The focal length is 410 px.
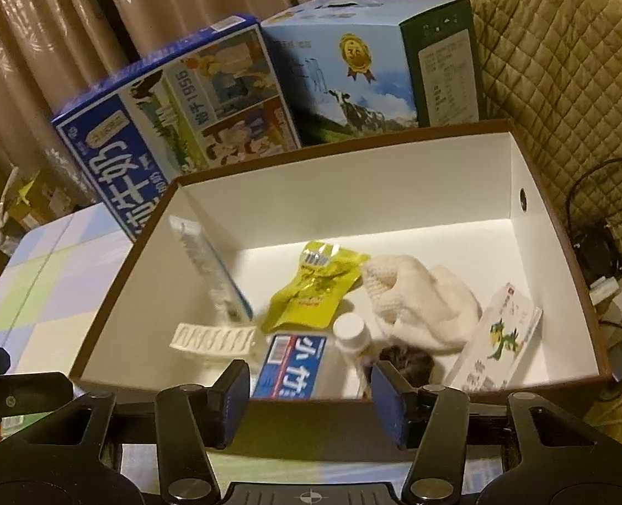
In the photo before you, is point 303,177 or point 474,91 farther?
point 474,91

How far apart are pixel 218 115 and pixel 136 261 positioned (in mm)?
236

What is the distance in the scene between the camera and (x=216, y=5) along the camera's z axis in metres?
1.234

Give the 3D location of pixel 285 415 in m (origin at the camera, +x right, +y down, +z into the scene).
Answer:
(-0.014, 0.089, 0.215)

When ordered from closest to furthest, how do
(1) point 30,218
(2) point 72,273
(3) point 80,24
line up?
(2) point 72,273 → (1) point 30,218 → (3) point 80,24

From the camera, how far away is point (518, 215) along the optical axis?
358 mm

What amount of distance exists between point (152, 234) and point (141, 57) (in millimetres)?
1310

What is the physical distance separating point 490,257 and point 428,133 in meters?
0.133

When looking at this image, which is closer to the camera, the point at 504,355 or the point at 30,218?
the point at 504,355

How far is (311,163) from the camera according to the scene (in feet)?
1.281

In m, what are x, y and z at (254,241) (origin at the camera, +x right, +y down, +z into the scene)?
(-0.065, -0.013, 0.479)

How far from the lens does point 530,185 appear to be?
29.7cm

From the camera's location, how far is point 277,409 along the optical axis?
8.30 inches

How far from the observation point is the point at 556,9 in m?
0.446

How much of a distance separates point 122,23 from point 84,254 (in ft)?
3.778

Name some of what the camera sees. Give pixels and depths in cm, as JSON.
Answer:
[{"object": "white carton", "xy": [499, 339], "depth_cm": 27.6}]

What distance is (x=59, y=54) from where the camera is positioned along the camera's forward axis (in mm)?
1298

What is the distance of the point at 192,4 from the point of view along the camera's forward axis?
4.010 feet
